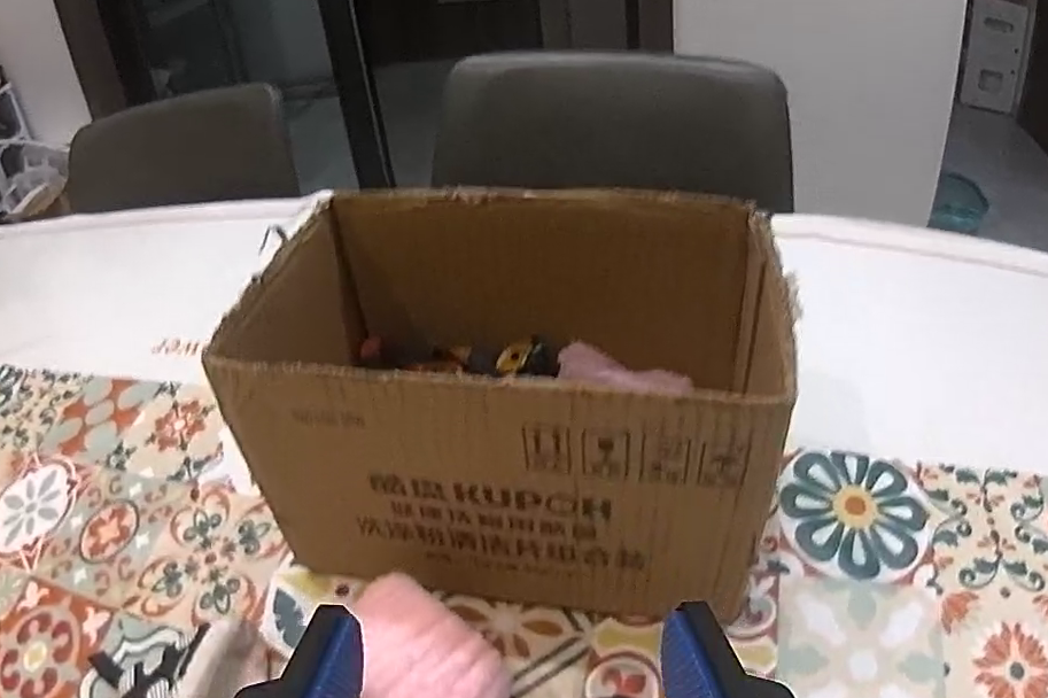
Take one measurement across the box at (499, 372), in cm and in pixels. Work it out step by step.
Physical span ≈ 20.5 cm
Opposite edges: (477, 597), (518, 191)
Apparent span = √((518 - 477)² + (597 - 191)²) = 408 px
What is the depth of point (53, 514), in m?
0.43
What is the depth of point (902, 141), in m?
1.22
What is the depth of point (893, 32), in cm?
106.6
